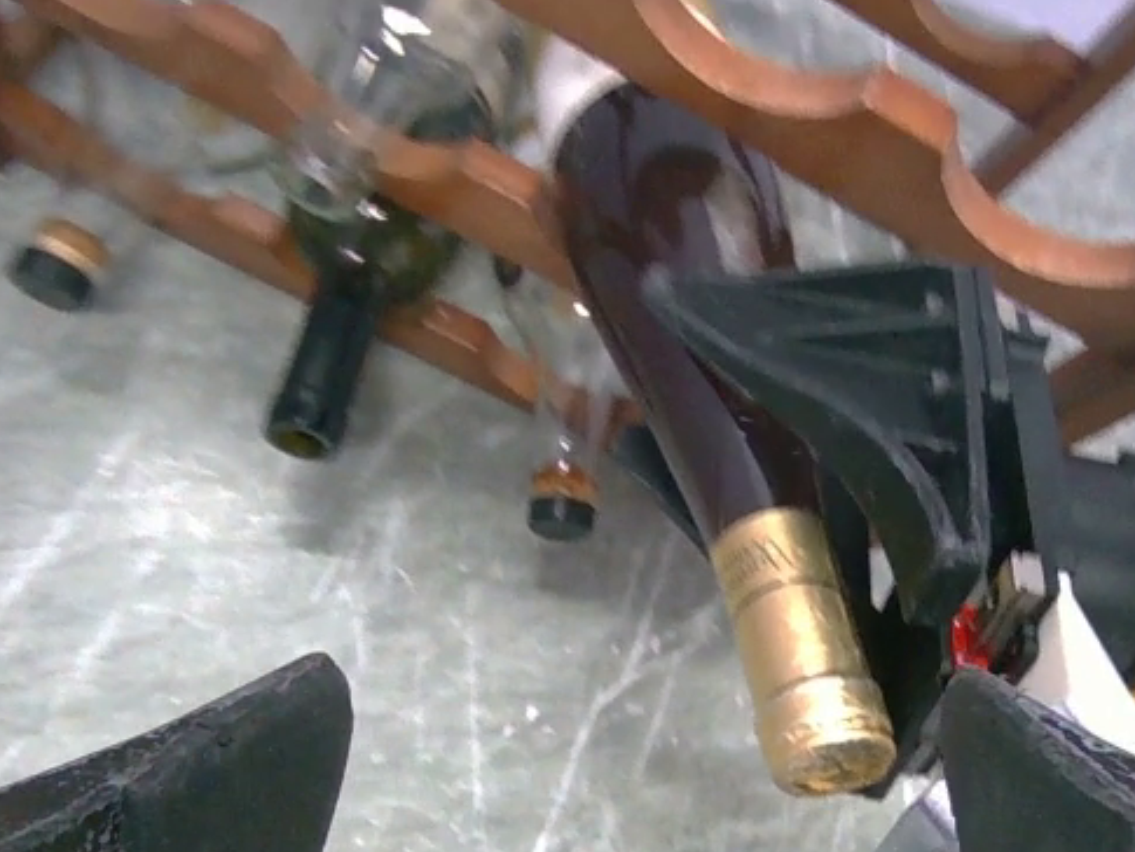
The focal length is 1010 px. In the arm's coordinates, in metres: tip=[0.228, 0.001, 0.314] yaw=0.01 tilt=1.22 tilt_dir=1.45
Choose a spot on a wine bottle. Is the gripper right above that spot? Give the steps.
Wine bottle: at (661, 211)
Spot straight below the gripper: (421, 801)
Offset right in the picture ≈ 0.032 m
Offset up in the picture ≈ 0.155 m
Picture right, in the arm's axes = (cos(yaw), sin(yaw)) = (cos(0.01), sin(0.01)) = (1.000, 0.010)
Picture up, in the arm's axes = (-sin(yaw), cos(yaw)) = (-0.010, 1.000)
Move = offset right × picture right + offset up × picture up = 0.032 × (1.000, 0.010) + 0.155 × (-0.010, 1.000) = (0.030, 0.155) m
Target = tip + move = (0.228, 0.001) + (0.030, 0.155) = (0.258, 0.156) m
Distance to move = √(0.030² + 0.155²) = 0.158 m
Lined up (within 0.02 m)? 0.158 ≥ 0.02, so no
